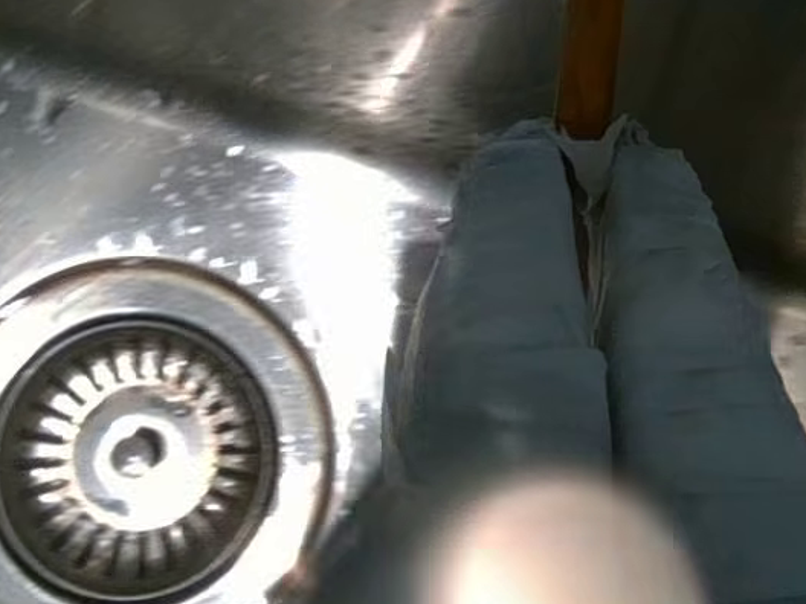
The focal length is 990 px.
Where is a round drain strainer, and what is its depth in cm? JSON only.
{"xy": [128, 461], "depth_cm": 28.8}
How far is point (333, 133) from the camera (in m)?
0.307
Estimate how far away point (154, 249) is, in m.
0.297
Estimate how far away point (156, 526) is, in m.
0.287
